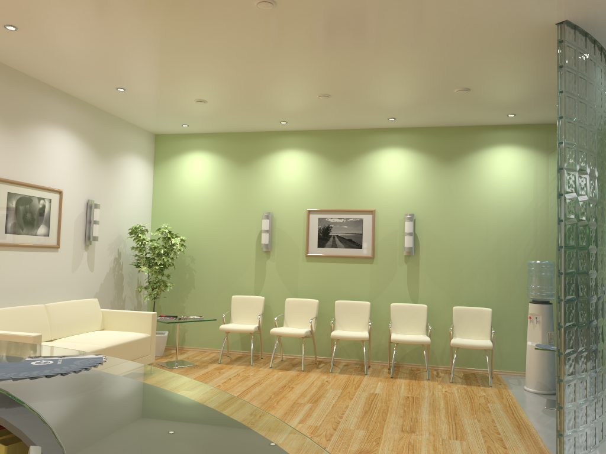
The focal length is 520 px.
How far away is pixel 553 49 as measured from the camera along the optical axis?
4.60 m

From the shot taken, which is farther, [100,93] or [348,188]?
[348,188]

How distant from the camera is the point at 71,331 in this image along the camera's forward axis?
582 centimetres

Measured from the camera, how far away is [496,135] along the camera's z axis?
715 cm

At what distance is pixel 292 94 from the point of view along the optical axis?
6.11 m

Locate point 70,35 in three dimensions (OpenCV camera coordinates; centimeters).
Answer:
(-204, -169, 461)

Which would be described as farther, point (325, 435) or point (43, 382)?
point (325, 435)

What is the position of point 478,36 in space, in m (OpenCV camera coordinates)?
(1.47, -1.59, 4.39)

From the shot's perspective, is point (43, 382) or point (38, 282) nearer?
point (43, 382)

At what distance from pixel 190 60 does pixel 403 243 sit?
12.5 feet

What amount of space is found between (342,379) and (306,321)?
1153mm

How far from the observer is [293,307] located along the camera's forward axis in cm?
743

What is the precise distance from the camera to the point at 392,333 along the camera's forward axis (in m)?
7.02

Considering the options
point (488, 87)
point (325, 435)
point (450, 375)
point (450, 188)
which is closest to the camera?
point (325, 435)

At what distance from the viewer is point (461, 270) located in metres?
7.14

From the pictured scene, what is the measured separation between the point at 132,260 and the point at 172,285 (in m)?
0.74

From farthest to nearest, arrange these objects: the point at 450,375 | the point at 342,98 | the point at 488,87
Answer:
the point at 450,375
the point at 342,98
the point at 488,87

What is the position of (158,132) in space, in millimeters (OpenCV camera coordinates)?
(-2258, -1479, 8224)

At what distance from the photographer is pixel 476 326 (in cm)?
681

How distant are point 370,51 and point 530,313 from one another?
11.7ft

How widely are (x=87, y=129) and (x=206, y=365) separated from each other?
342 centimetres

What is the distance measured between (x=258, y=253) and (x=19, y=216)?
328cm

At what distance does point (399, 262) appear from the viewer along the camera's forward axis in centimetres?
734
